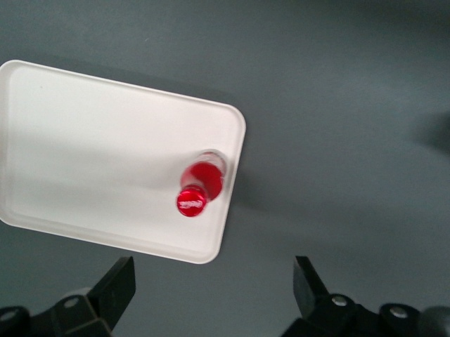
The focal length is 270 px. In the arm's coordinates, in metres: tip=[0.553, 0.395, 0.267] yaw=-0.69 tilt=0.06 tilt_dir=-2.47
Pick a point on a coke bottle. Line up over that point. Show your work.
Coke bottle: pixel (200, 184)
Where the gripper would land: (222, 186)
Error right in the picture ≈ -0.021 m
Error up in the picture ≈ 0.015 m
Picture right, in the arm's axes = (cos(yaw), sin(yaw)) = (cos(-0.69), sin(-0.69)) = (0.771, -0.637)
Picture up, in the arm's axes = (-sin(yaw), cos(yaw)) = (0.637, 0.771)
Move = error right × picture right + error up × picture up = -0.021 × (0.771, -0.637) + 0.015 × (0.637, 0.771) = (-0.007, 0.025) m
New position = tip + move = (0.553, 0.395) + (-0.007, 0.025) = (0.546, 0.420) m
Distance to move = √((-0.007)² + 0.025²) = 0.026 m
Lined up to begin with (within 0.02 m)? 0.026 ≥ 0.02, so no
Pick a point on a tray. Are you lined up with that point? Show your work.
Tray: pixel (92, 140)
Where the gripper would land: (222, 186)
Error right in the picture ≈ -0.210 m
Error up in the picture ≈ 0.048 m
Picture right, in the arm's axes = (cos(yaw), sin(yaw)) = (cos(-0.69), sin(-0.69)) = (0.771, -0.637)
Picture up, in the arm's axes = (-sin(yaw), cos(yaw)) = (0.637, 0.771)
Move = error right × picture right + error up × picture up = -0.210 × (0.771, -0.637) + 0.048 × (0.637, 0.771) = (-0.131, 0.171) m
New position = tip + move = (0.553, 0.395) + (-0.131, 0.171) = (0.422, 0.566) m
Distance to move = √((-0.131)² + 0.171²) = 0.215 m
Lined up (within 0.02 m)? 0.215 ≥ 0.02, so no
